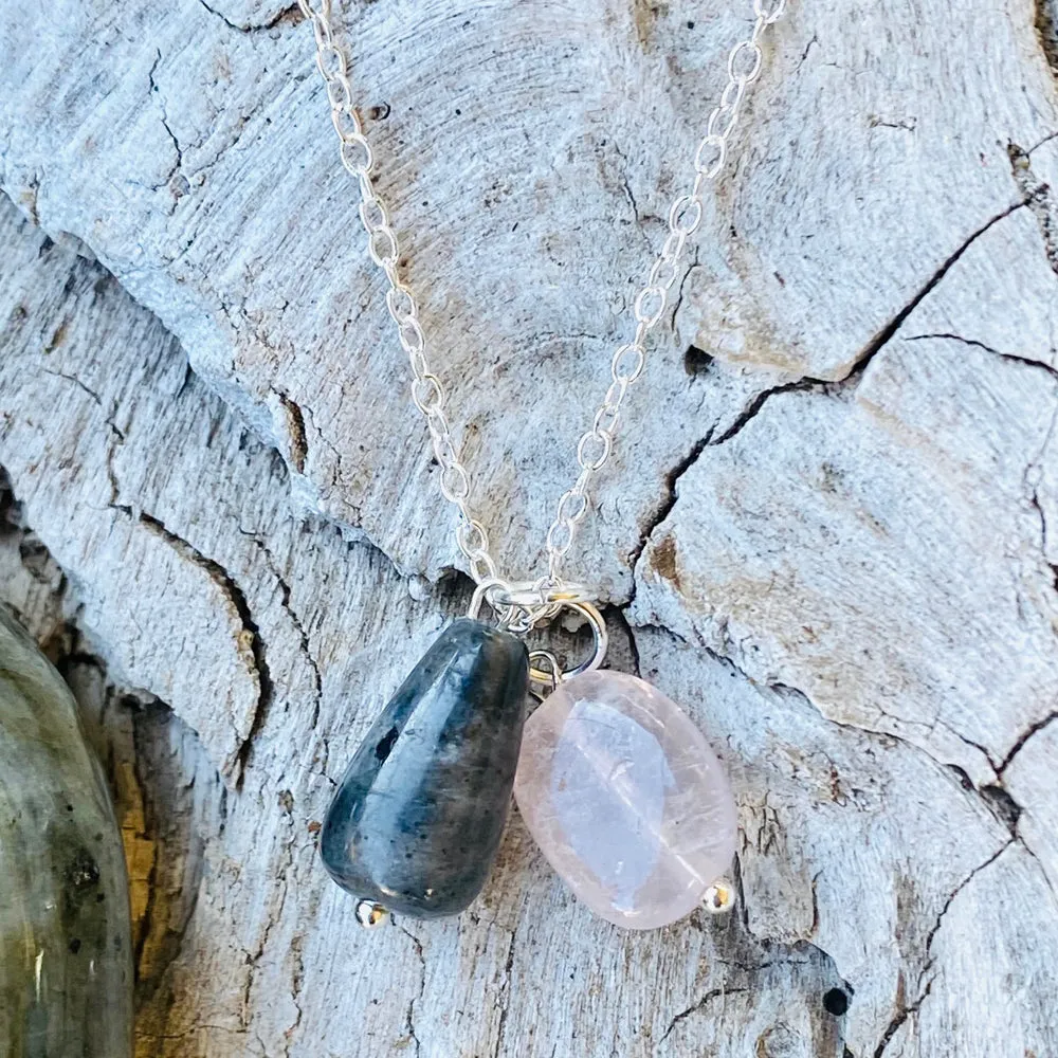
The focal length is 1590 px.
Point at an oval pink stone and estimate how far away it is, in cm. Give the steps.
Pixel: (626, 799)
Edge pixels: (569, 680), (683, 915)
Apparent span = sqrt((683 - 569)^2 + (915 - 680)^2) = 261 px
True span: about 1.4 cm
Distance from the camera = focal length * true span / apparent span = 1590 * 1.4 / 261 = 8.5 cm
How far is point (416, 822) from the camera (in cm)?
8.2
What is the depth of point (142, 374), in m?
0.094
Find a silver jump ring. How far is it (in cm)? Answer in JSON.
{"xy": [589, 659], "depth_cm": 9.0}
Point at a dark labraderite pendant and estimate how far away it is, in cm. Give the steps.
Pixel: (434, 779)
Edge pixels: (381, 904), (495, 628)
Apparent span = sqrt((495 - 381)^2 + (904 - 628)^2) = 299 px
True span: about 1.6 cm
Distance from the camera = focal length * true span / apparent span = 1590 * 1.6 / 299 = 8.5 cm
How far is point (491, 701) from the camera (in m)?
0.084
